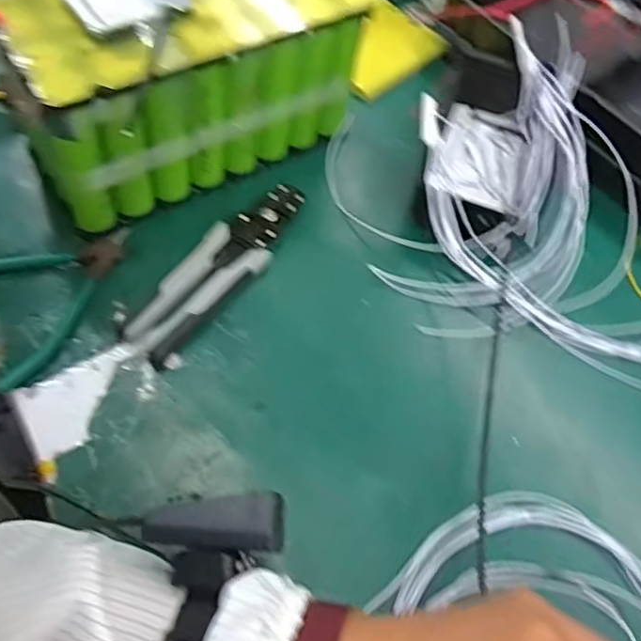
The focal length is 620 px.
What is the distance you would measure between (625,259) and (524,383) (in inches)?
5.80

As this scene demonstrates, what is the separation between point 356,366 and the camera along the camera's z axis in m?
0.475

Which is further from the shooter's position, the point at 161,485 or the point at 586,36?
the point at 586,36

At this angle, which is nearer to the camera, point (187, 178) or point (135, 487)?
point (135, 487)

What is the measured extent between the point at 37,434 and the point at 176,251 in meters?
0.180

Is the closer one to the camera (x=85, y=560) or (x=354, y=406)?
(x=85, y=560)

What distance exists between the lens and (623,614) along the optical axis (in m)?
0.400

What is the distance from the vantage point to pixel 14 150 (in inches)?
19.88

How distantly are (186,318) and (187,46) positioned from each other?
195 millimetres

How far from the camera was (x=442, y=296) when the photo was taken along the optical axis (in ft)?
1.648

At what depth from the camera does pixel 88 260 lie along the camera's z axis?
465 millimetres

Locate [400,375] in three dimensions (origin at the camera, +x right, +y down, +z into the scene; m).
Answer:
(0.061, 0.041, 0.480)

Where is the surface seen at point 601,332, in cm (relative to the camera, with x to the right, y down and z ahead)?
(22.8, 0.8, 51.6)

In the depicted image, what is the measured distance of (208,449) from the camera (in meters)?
0.418

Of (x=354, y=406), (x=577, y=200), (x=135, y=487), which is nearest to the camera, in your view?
(x=135, y=487)

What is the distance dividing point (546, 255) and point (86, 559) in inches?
15.64

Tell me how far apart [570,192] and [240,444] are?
33.1cm

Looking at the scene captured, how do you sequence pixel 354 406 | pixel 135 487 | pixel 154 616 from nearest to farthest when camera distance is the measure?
pixel 154 616
pixel 135 487
pixel 354 406

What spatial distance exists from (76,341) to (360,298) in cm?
21.7

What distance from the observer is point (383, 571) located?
15.47 inches

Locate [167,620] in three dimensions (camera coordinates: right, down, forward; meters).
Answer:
(-0.073, 0.142, 0.305)

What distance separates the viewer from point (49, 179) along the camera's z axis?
1.673 feet

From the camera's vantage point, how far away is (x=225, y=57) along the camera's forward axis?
426 mm
